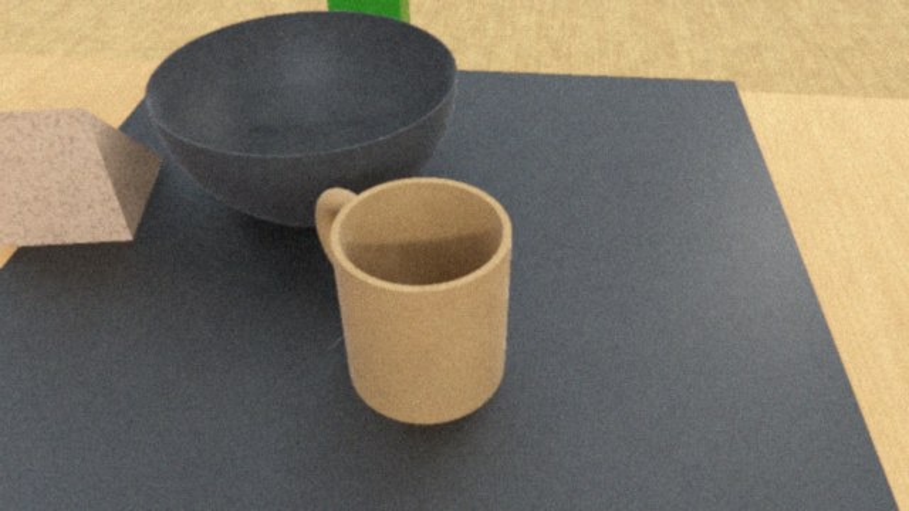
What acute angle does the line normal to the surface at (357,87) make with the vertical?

approximately 57°

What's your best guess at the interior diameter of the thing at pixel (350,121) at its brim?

approximately 16.1 cm

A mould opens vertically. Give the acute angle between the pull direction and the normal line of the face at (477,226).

approximately 90°

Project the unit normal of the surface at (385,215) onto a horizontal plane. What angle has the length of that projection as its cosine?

approximately 0°

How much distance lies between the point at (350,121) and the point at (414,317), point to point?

approximately 24.0 cm

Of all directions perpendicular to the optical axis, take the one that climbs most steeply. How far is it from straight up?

approximately 41°

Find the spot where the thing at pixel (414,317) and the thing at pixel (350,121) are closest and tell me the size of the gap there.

approximately 1.3 cm

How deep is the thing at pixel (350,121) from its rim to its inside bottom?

approximately 6.3 cm

